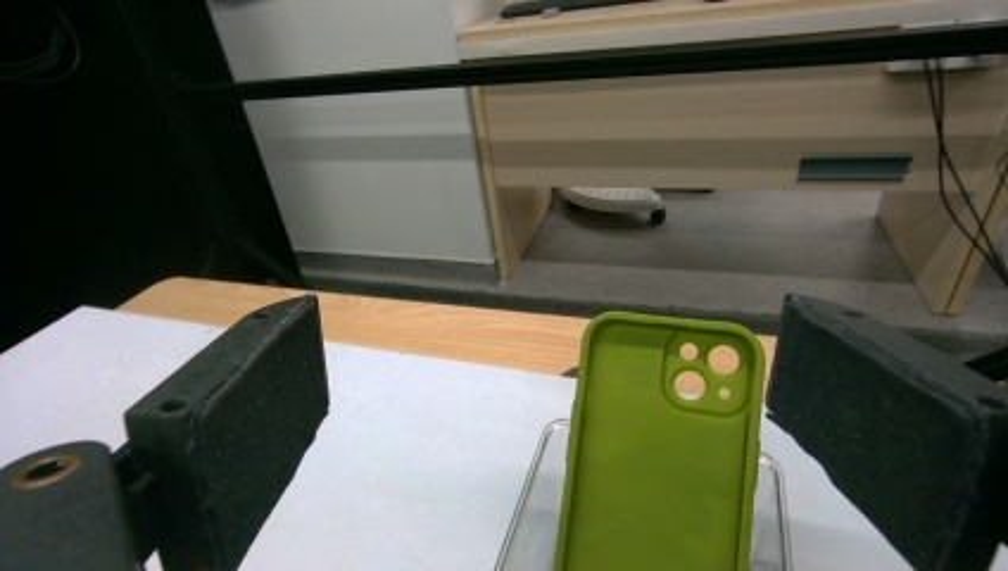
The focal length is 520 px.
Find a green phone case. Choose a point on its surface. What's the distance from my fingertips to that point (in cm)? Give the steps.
Where the fingertips would meet: at (543, 314), depth ≈ 11.2 cm
Green phone case: at (659, 457), depth ≈ 22.2 cm
Forward = object depth − fingertip depth = 22.2 − 11.2 = 11.0 cm
Right of the fingertips ≈ 5.9 cm
Down from the fingertips ≈ 6.8 cm
Distance = √(forward² + right² + down²) = √(11.0² + 5.9² + 6.8²) = 14.2 cm
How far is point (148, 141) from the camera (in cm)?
131.8
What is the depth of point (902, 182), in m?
1.140
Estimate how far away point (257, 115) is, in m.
1.601
